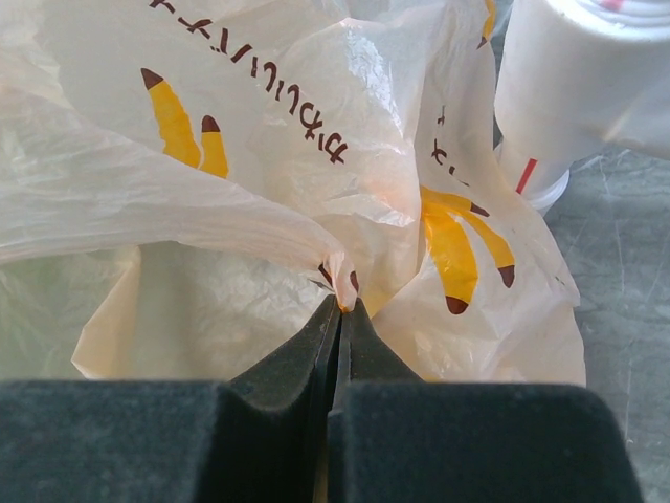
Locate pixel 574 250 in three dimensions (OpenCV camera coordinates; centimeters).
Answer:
(12.0, 0.0, 22.0)

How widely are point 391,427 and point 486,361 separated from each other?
125 mm

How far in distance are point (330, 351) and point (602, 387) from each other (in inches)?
6.86

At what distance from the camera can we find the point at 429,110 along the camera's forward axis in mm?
159

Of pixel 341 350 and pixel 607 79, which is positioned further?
pixel 341 350

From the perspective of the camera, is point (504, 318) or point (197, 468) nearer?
point (197, 468)

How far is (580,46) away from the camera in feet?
0.228

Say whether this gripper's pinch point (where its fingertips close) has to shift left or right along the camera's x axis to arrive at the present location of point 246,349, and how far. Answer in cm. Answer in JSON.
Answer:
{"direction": "left", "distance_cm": 4.6}

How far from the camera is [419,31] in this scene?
6.09 inches

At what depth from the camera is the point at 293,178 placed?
6.11 inches

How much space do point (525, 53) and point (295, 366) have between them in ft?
0.243

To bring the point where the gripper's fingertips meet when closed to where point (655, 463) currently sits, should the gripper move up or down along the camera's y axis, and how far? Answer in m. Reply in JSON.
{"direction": "down", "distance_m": 0.079}

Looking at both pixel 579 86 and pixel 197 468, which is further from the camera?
pixel 579 86

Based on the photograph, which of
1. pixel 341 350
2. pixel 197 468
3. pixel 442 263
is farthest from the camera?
pixel 442 263

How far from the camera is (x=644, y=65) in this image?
7.0 cm

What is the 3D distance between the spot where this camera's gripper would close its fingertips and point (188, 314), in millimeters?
113

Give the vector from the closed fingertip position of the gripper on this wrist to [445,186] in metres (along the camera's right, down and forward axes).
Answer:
(0.036, -0.041, 0.007)

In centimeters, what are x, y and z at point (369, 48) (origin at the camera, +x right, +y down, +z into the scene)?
(1.2, -6.9, 15.4)

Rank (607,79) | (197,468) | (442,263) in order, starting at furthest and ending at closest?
1. (442,263)
2. (607,79)
3. (197,468)

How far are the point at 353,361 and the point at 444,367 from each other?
6.7 centimetres

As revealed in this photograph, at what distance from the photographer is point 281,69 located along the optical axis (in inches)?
6.17

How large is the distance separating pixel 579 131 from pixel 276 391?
83 millimetres

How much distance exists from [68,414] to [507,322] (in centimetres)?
13.7

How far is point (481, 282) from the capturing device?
0.145 meters

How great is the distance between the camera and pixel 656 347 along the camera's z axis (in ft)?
0.669

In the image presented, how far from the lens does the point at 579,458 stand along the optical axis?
0.095 feet

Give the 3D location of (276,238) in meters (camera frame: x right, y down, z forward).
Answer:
(-0.017, -0.004, 0.139)
